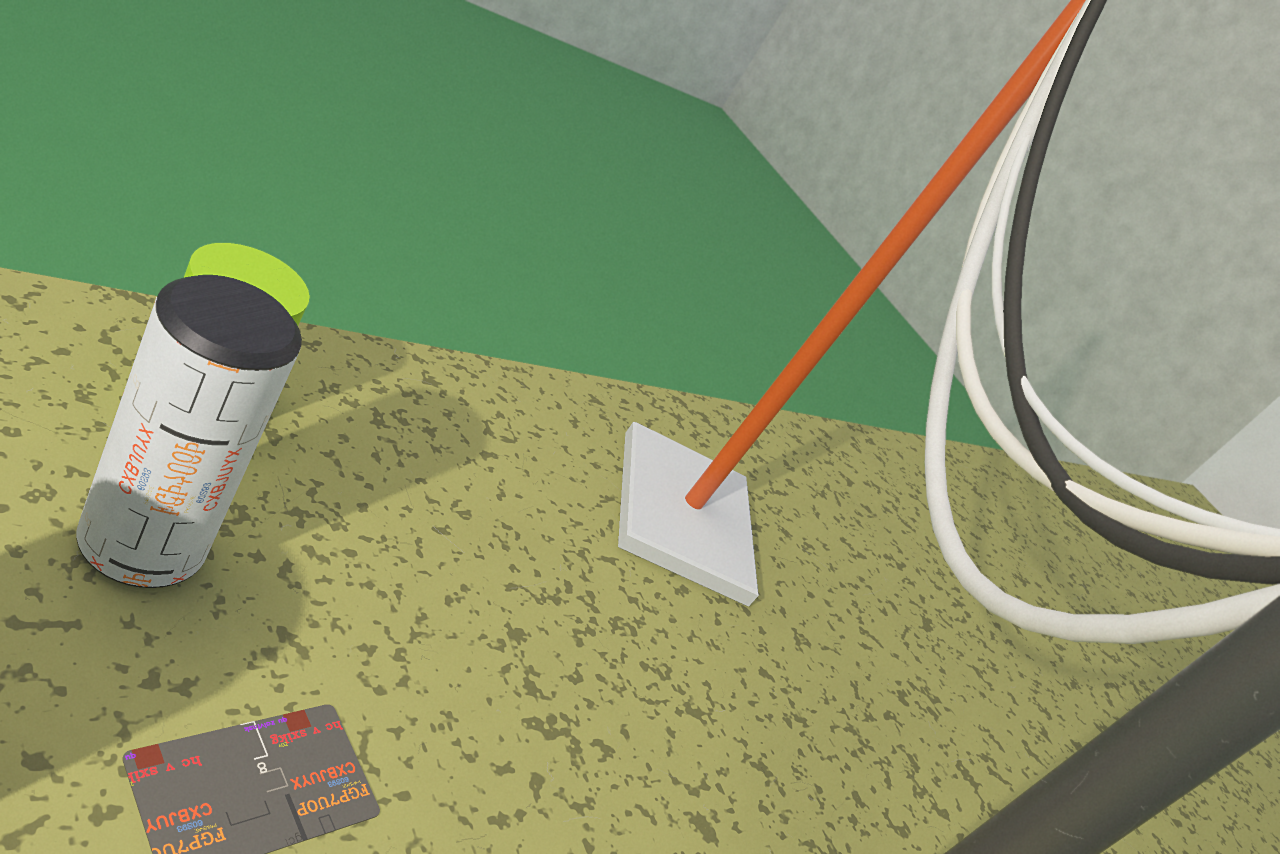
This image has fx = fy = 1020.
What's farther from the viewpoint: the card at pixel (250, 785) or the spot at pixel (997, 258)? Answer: spot at pixel (997, 258)
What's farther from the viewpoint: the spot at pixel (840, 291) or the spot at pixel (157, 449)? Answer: spot at pixel (840, 291)
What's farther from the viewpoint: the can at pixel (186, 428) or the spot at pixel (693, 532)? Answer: spot at pixel (693, 532)
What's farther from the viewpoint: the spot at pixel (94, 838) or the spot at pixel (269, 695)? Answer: spot at pixel (269, 695)
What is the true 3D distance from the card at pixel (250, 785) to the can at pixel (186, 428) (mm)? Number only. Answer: 140
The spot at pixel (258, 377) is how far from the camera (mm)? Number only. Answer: 374
